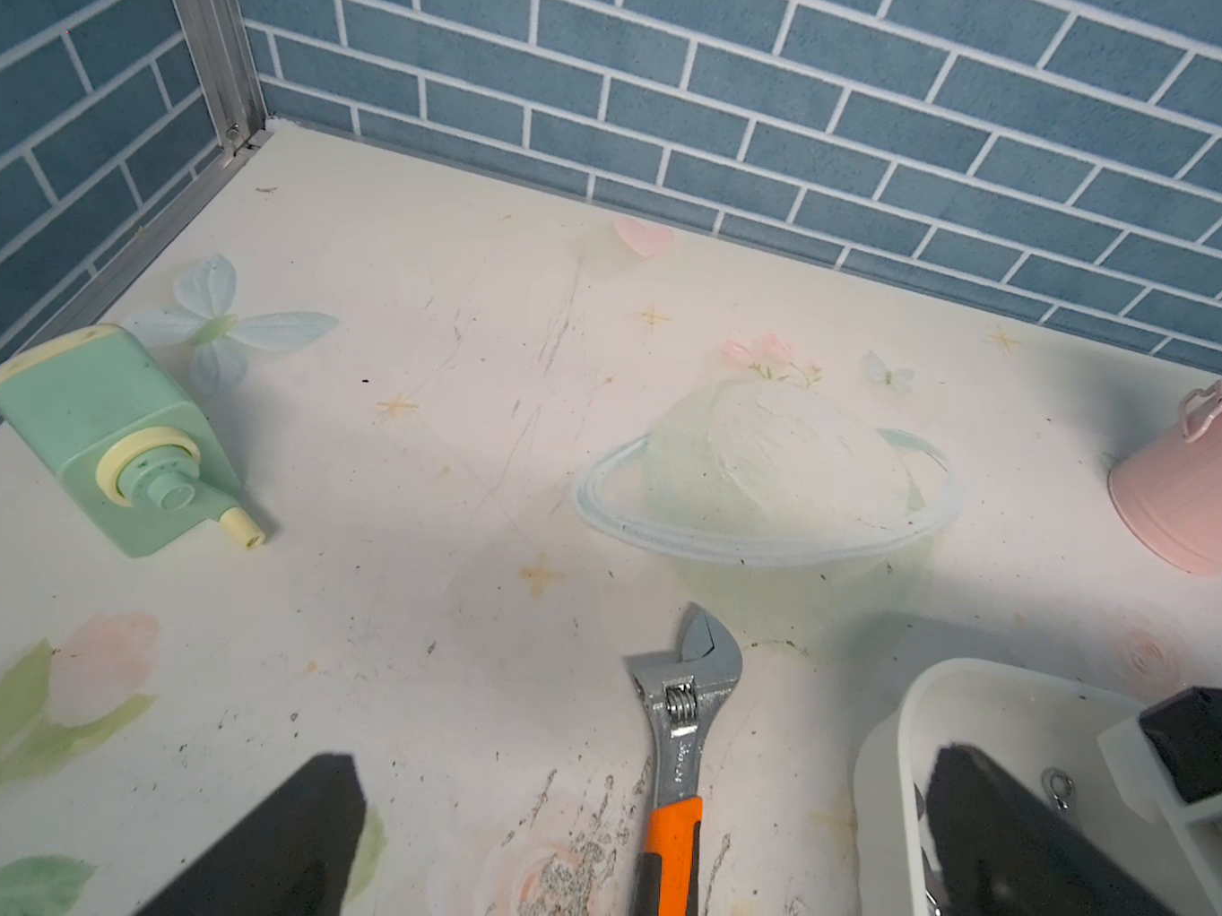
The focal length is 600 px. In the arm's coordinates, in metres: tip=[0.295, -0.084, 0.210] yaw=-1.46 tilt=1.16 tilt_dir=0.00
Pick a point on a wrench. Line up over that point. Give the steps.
Wrench: at (689, 682)
Spot straight below the gripper: (525, 868)
Offset right in the picture ≈ 0.069 m
Offset up in the picture ≈ 0.070 m
Picture right, in the arm's axes = (cos(yaw), sin(yaw)) = (cos(-1.46), sin(-1.46)) = (0.111, -0.994)
Picture up, in the arm's axes = (-sin(yaw), cos(yaw)) = (0.994, 0.111)
Move = offset right × picture right + offset up × picture up = 0.069 × (0.111, -0.994) + 0.070 × (0.994, 0.111) = (0.077, -0.061) m
Target = tip + move = (0.295, -0.084) + (0.077, -0.061) = (0.372, -0.145) m
Distance to move = √(0.077² + (-0.061)²) = 0.098 m
Already lined up (within 0.02 m)? 0.098 ≥ 0.02, so no
